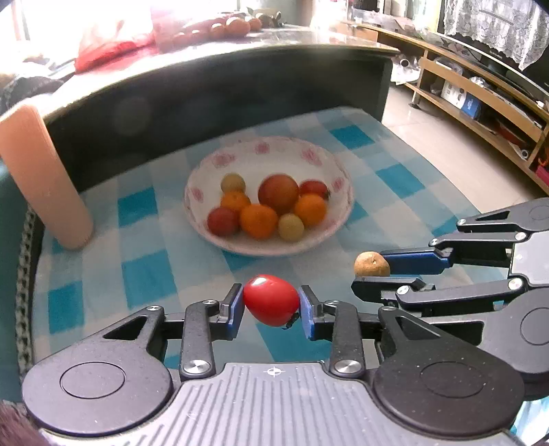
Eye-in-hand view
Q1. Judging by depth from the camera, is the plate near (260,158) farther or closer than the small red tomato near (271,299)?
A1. Farther

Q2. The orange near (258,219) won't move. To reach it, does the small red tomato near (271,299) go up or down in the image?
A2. Up

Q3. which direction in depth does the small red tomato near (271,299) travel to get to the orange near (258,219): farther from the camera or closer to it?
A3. Farther

